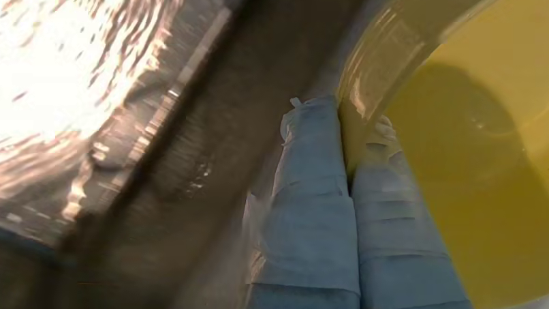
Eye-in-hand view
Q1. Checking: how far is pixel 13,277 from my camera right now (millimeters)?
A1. 375

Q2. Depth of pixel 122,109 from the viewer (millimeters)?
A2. 400

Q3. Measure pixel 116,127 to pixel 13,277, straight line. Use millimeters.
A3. 147

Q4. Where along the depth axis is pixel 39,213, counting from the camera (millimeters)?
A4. 390

